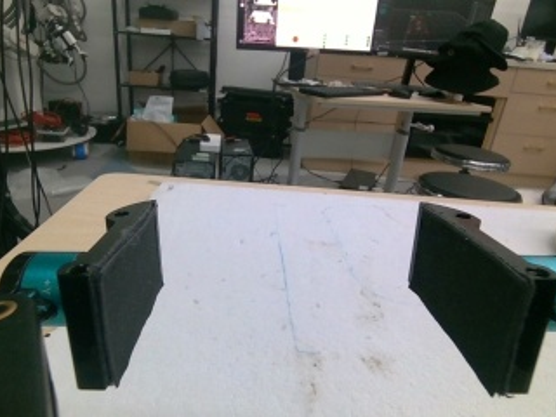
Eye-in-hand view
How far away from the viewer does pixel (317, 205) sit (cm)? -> Looking through the camera, pixel (317, 205) is about 40.8 centimetres away.
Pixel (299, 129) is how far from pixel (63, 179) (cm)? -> Between pixel (63, 179) and pixel (299, 129), the distance is 133.6 centimetres.
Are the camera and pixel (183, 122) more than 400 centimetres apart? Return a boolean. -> False
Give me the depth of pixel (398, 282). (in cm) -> From the lens, pixel (398, 282) is about 29.0 centimetres away.
